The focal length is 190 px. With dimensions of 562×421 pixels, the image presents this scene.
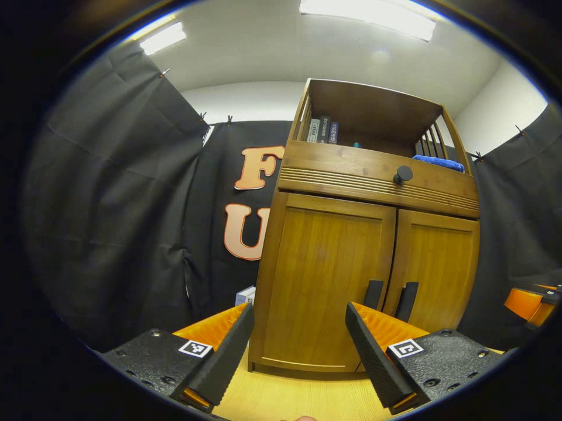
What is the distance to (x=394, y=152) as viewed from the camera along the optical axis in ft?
2.542

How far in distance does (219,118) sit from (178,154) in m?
0.554

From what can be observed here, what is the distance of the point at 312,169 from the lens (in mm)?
420

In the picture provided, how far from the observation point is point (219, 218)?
1018 mm

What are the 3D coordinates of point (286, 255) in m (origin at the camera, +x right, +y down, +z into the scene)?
(0.011, 0.109, 0.385)

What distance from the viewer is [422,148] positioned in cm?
65.9

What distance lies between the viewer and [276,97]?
5.900 feet

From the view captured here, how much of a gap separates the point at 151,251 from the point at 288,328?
799mm

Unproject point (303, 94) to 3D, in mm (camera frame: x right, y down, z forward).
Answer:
(68, -479, 555)

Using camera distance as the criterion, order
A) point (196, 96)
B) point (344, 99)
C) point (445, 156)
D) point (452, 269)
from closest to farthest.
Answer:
point (452, 269) < point (445, 156) < point (344, 99) < point (196, 96)

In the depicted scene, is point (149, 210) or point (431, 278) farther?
point (149, 210)

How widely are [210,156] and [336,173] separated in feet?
3.186

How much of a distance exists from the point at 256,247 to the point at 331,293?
600mm

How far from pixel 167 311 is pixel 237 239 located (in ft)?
2.119

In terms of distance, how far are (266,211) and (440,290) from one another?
32.09 inches

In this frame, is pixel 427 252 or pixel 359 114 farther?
pixel 359 114

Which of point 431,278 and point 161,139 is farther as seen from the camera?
point 161,139

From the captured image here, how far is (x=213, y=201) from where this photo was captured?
1057 mm

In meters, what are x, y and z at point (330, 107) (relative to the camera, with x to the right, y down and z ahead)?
(0.211, -0.535, 0.715)

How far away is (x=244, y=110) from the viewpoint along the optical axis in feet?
5.931

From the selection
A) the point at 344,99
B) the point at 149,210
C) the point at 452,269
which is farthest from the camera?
the point at 149,210

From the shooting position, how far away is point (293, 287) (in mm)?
366

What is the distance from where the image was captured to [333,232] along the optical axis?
0.381 meters
